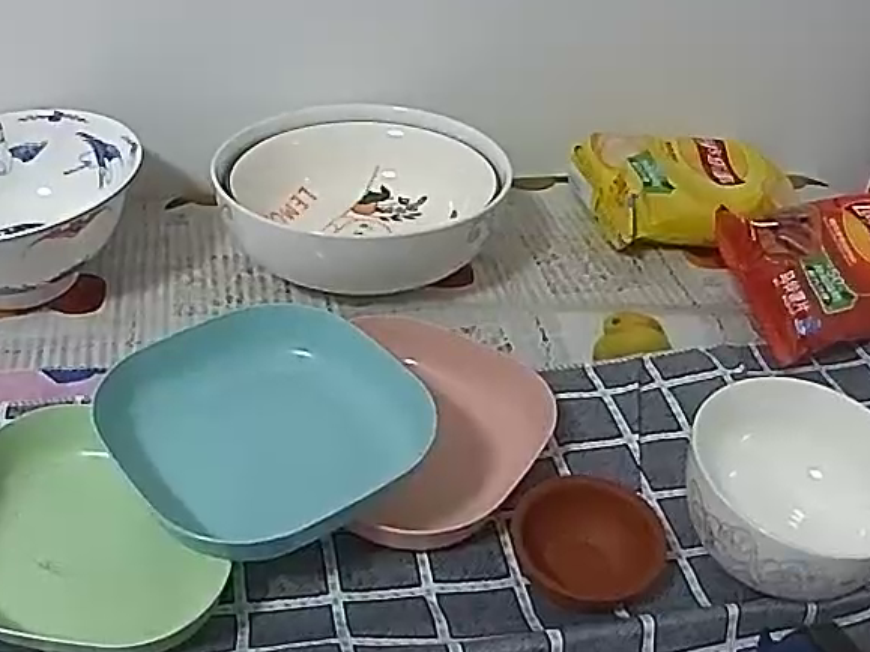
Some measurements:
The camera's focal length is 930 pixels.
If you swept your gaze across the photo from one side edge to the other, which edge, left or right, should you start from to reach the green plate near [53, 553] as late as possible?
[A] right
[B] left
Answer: [A]
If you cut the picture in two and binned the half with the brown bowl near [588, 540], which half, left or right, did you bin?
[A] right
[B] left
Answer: [A]
